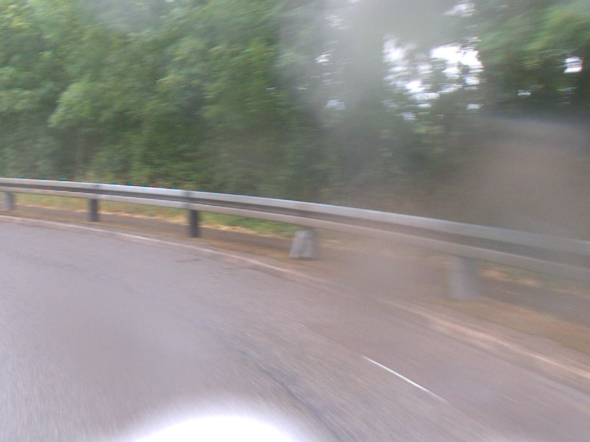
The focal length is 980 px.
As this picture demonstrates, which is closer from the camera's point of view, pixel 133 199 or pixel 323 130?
pixel 133 199

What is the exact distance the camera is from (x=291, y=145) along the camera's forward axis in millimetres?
21583

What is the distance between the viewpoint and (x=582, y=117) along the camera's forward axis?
1290cm

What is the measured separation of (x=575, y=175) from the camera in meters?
12.9

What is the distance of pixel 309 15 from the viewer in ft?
49.2

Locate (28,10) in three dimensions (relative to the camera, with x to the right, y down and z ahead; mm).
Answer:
(-7428, -5600, 27251)

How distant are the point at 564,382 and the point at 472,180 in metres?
8.67

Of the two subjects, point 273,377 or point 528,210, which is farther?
point 528,210

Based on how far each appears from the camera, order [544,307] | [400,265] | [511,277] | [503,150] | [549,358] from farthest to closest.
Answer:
[503,150] > [400,265] > [511,277] > [544,307] > [549,358]

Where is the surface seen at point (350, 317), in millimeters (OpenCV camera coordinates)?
(527, 873, 9416)

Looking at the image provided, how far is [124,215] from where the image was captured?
21435 millimetres

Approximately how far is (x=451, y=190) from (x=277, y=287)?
16.3 ft

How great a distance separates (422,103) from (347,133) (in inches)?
90.3

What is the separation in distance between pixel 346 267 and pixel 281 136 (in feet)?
32.0

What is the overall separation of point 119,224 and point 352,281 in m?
8.96

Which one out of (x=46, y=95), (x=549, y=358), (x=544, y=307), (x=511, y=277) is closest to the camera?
(x=549, y=358)

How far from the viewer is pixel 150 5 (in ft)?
74.7

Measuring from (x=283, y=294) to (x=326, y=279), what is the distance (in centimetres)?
58

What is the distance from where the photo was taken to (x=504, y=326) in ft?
26.6

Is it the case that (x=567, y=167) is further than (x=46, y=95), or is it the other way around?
(x=46, y=95)

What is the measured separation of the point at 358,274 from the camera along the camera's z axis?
1131 cm

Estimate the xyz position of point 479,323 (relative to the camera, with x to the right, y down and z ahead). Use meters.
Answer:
(1.53, 0.81, 8.15)

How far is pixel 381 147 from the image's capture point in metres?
17.6
